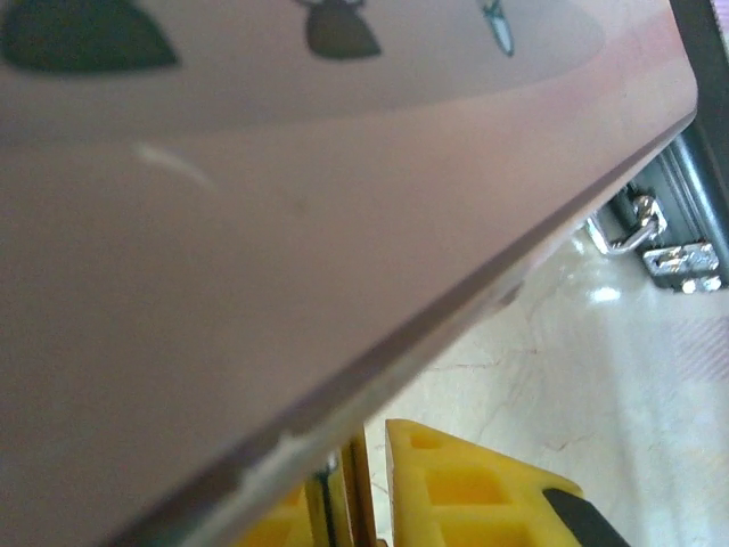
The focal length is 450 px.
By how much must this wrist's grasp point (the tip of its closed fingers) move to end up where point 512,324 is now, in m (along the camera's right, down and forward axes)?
(0.073, -0.012, 0.122)

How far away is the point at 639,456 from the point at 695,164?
0.194 metres

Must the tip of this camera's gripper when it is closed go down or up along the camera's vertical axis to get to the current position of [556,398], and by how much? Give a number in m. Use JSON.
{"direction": "down", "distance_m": 0.030}

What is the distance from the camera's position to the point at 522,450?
0.206 m

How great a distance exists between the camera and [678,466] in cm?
35.6

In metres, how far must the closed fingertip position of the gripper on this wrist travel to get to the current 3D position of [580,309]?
0.223

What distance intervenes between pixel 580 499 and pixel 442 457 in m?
0.021

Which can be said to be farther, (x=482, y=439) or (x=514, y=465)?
(x=482, y=439)

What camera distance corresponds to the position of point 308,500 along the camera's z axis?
0.062 m

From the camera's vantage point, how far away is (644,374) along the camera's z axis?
0.332 m

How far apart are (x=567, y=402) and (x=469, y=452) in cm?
19.7

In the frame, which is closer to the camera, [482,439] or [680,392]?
[482,439]

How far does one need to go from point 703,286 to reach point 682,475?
157 mm

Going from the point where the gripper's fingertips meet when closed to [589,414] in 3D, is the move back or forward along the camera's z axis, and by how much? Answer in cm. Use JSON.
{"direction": "forward", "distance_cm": 16.6}

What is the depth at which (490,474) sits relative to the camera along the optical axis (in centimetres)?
7.0

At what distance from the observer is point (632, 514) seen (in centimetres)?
28.1

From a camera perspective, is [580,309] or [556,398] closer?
[556,398]

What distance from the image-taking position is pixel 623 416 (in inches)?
11.55

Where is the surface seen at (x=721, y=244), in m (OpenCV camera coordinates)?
(0.245, -0.021, 0.298)

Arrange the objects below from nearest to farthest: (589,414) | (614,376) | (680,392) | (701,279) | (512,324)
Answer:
1. (512,324)
2. (589,414)
3. (614,376)
4. (701,279)
5. (680,392)

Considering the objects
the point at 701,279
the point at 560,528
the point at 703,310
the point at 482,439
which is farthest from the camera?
the point at 703,310

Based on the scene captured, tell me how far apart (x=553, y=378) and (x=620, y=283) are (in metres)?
0.133

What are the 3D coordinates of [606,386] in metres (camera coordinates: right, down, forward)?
(0.157, 0.071, 0.281)

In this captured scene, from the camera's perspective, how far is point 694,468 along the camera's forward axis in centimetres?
38.1

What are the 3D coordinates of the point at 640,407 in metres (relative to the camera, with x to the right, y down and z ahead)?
(0.202, 0.095, 0.317)

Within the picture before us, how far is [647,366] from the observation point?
13.32 inches

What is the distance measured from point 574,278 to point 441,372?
0.141 meters
